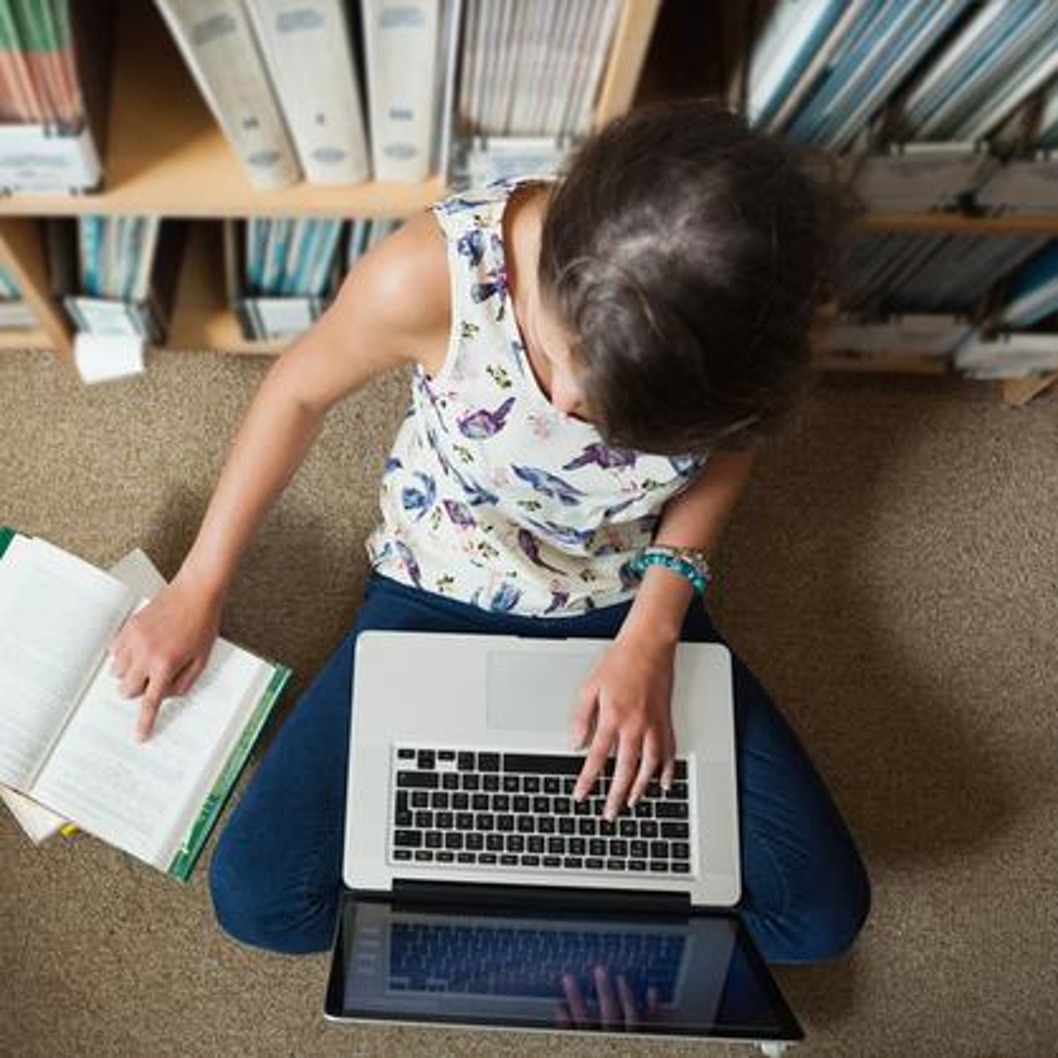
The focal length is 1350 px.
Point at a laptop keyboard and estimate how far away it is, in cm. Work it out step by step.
Pixel: (532, 816)
Opposite edges: (396, 801), (689, 833)
Apparent size = sqrt((689 - 396)^2 + (833 - 801)^2) = 295 px
Actual size ≈ 27.5 cm
Depth = focal length * actual size / apparent size = 1350 * 27.5 / 295 = 125.8 cm
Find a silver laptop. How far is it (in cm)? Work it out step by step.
Pixel: (537, 856)
Opposite edges: (355, 725), (801, 1033)
Apparent size = sqrt((801 - 355)^2 + (1033 - 725)^2) = 542 px
Actual size ≈ 50.0 cm
Depth = focal length * actual size / apparent size = 1350 * 50.0 / 542 = 124.5 cm
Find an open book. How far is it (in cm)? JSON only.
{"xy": [77, 712], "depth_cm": 136.5}
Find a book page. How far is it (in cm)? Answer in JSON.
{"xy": [21, 661], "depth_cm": 136.5}
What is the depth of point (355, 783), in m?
1.272
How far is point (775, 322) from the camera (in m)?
0.891
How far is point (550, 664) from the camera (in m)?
1.298
